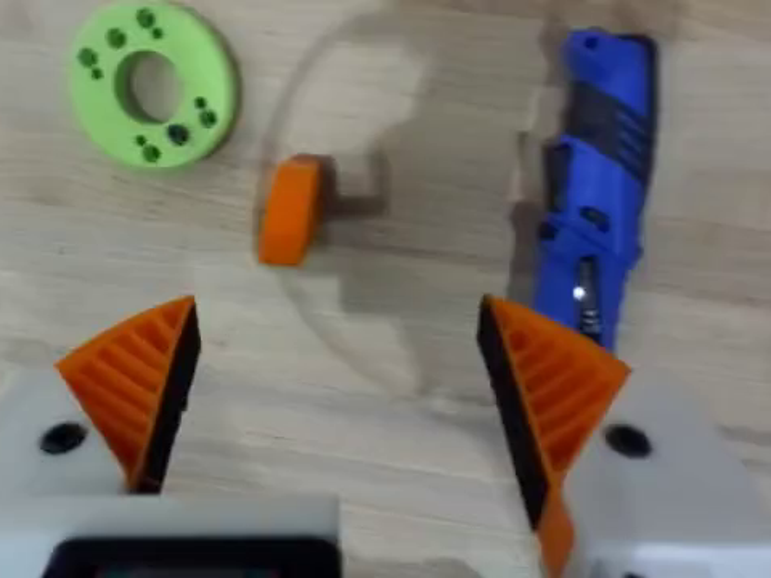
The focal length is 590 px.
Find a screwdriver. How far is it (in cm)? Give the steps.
Location: (596, 179)
Endpoints: (545, 180), (646, 195)
Apparent span = √((646 - 545)² + (195 - 180)²) = 102 px
True span ≈ 4.9 cm
Depth = focal length × true span / apparent span = 590 × 4.9 / 102 = 28.3 cm
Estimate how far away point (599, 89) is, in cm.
28.4
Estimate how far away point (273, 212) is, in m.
0.27
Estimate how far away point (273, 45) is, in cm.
32.0
